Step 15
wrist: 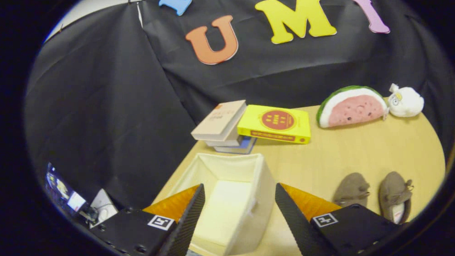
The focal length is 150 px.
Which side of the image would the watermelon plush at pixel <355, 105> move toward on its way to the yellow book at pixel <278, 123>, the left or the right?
left
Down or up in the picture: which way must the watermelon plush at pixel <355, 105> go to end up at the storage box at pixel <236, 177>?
down
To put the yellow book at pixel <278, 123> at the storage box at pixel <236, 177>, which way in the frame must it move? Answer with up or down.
down
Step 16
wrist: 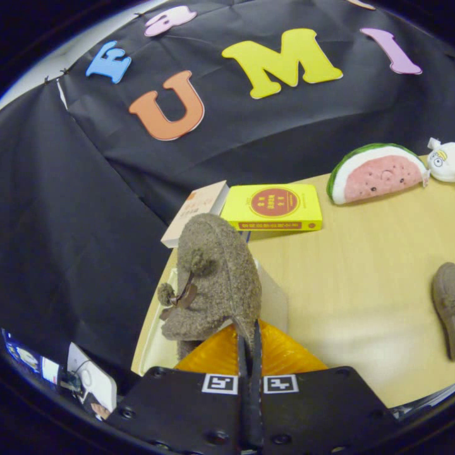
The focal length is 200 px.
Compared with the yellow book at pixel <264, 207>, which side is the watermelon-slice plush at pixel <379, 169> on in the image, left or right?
right
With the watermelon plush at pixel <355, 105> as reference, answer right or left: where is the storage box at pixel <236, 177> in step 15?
left
